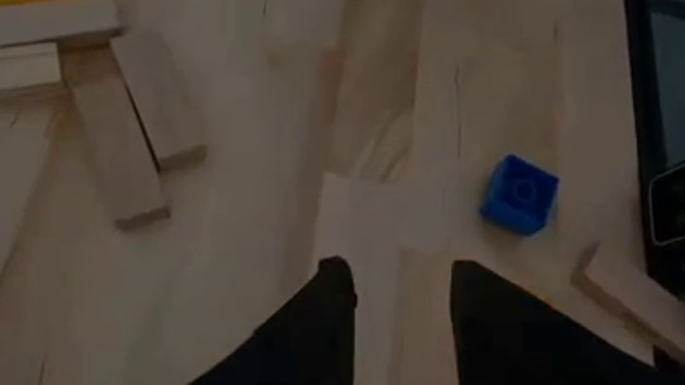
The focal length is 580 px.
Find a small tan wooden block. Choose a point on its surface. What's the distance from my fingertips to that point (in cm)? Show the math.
Where the fingertips would meet: pixel (408, 293), depth ≈ 11.0 cm
Small tan wooden block: pixel (166, 113), depth ≈ 29.4 cm
Ahead = object depth − fingertip depth = 29.4 − 11.0 = 18.4 cm
Right of the fingertips ≈ -10.6 cm
Down from the fingertips ≈ -5.9 cm
Distance = √(ahead² + right² + down²) = √(18.4² + (-10.6)² + (-5.9)²) = 22.0 cm
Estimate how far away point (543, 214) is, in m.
0.310
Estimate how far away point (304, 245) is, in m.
0.297
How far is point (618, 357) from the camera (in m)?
0.069
